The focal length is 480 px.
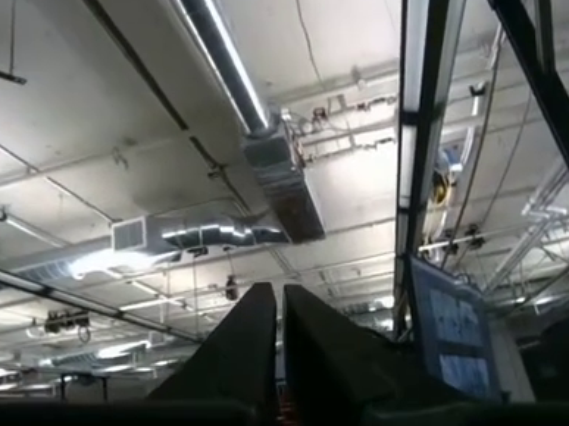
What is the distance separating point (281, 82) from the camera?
7.703 ft

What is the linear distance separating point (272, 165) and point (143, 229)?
4.119 feet

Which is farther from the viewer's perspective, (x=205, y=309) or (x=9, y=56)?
(x=205, y=309)

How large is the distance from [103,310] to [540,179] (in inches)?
152.78

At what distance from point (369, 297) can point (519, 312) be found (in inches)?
57.15

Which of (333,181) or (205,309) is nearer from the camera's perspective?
(333,181)

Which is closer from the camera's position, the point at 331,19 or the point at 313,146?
the point at 331,19

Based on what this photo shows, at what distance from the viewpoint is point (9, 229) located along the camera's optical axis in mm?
3062

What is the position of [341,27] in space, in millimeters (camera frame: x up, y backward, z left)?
(813, -2126, -244)

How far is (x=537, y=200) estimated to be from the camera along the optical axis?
3.992 m

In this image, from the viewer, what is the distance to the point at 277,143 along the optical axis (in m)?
2.409

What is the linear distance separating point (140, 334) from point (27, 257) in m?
1.662

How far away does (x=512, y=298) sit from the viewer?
4.840 meters

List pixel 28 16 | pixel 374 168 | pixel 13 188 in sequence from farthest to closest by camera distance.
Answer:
1. pixel 374 168
2. pixel 13 188
3. pixel 28 16

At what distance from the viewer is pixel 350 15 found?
2.079 metres

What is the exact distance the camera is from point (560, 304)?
4735 millimetres

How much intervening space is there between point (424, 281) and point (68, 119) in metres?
1.937

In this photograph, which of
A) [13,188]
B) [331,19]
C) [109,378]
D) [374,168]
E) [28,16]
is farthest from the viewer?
[109,378]

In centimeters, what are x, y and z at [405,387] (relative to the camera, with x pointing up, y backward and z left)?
(-2.3, -6.3, -1.5)

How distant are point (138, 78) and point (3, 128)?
30.30 inches

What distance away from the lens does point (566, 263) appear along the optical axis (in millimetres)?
4688

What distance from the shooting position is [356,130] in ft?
9.069

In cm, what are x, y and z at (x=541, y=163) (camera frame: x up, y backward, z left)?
(35.0, -359.6, -182.4)
